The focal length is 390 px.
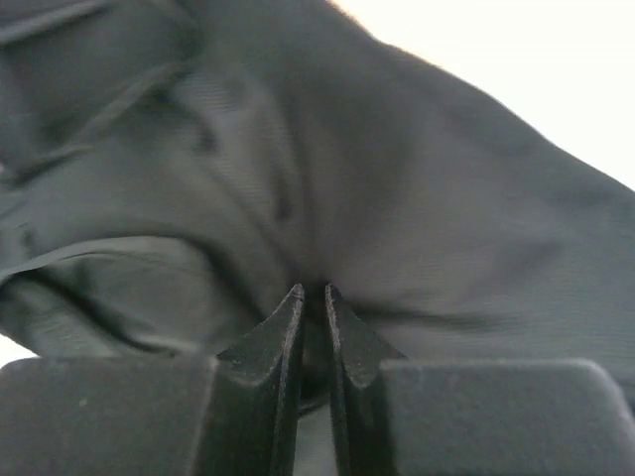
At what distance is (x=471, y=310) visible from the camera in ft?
0.47

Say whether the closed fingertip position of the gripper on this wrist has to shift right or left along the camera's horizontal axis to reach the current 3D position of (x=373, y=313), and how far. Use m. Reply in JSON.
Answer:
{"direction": "right", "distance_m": 0.023}

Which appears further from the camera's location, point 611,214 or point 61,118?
point 611,214

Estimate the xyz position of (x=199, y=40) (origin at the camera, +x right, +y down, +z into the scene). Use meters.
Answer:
(-0.040, -0.069, 0.131)

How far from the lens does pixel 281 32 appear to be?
128 millimetres

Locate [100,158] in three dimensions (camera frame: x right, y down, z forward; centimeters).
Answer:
(-8.4, -3.3, 15.0)

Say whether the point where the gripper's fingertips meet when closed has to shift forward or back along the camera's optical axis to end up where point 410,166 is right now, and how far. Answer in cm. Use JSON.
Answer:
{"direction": "back", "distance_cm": 1.8}

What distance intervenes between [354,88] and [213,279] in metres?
0.09

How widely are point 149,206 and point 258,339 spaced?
9.1 centimetres

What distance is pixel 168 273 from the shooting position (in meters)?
0.16

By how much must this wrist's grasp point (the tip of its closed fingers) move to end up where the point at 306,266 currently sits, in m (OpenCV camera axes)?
(-0.003, -0.010, 0.003)

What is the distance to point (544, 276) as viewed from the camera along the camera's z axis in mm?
135

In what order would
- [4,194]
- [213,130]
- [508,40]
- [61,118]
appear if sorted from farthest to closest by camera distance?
1. [4,194]
2. [213,130]
3. [508,40]
4. [61,118]

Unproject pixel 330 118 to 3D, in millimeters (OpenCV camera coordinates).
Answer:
(4, -42, 133)

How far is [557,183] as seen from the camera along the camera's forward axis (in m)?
0.12

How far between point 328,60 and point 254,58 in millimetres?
26

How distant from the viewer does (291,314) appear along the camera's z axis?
0.362 feet

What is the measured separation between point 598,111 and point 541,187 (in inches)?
1.08

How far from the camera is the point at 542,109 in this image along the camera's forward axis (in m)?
0.12

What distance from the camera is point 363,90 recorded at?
0.419 feet

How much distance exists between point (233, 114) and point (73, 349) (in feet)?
0.44

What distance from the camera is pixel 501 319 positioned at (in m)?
0.14

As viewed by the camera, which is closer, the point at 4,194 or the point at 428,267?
the point at 428,267

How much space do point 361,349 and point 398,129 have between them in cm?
7.7

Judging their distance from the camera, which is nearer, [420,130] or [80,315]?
[420,130]

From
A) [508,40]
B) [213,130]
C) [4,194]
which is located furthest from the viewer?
[4,194]

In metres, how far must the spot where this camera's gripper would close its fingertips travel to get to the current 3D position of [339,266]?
0.01
